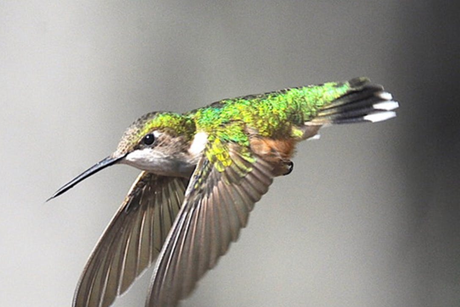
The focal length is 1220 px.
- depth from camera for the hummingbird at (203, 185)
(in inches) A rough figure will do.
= 11
